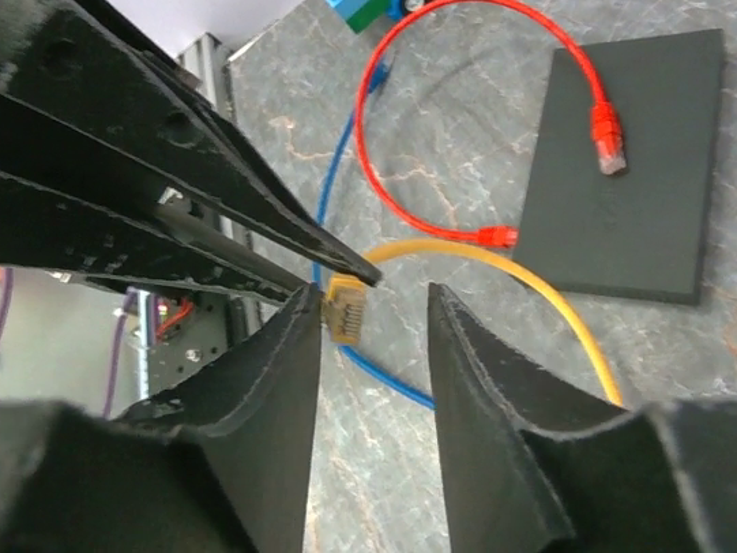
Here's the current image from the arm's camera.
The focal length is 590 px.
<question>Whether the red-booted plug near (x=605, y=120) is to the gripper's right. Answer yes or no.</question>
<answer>Yes.</answer>
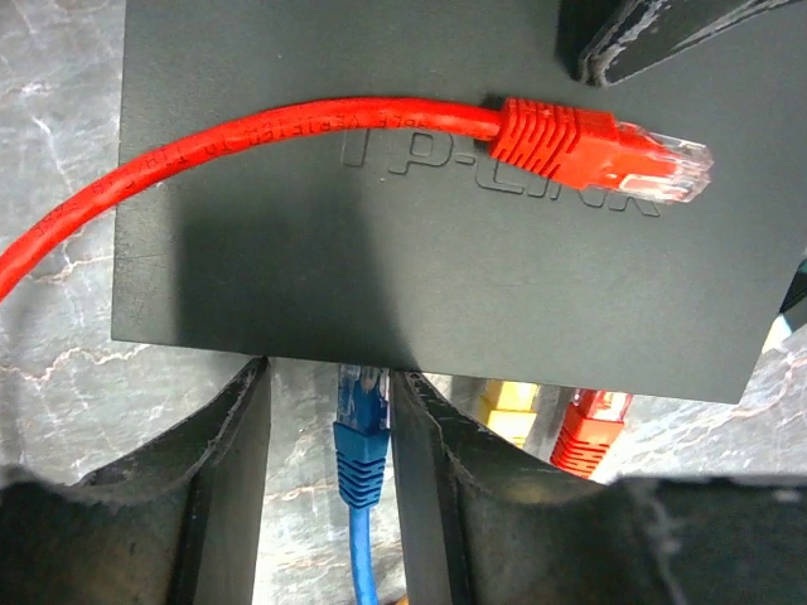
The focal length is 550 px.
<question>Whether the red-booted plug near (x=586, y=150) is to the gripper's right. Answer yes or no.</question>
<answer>Yes.</answer>
